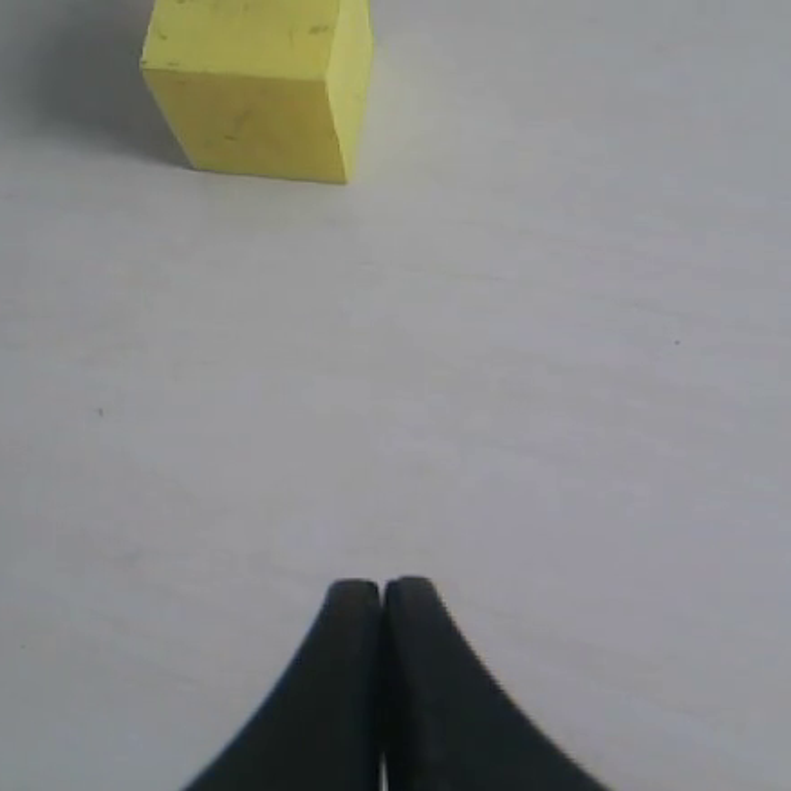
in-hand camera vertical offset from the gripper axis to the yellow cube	Up: 6.9 cm.
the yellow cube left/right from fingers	Left: 3.4 cm.
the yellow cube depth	27.8 cm.
